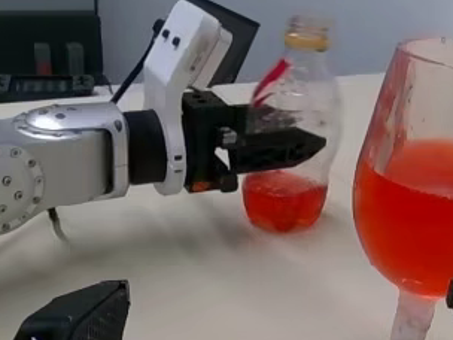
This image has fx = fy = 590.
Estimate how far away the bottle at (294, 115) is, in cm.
41.2
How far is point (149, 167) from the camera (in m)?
0.383
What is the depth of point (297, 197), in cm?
42.3
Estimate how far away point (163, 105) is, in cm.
36.8
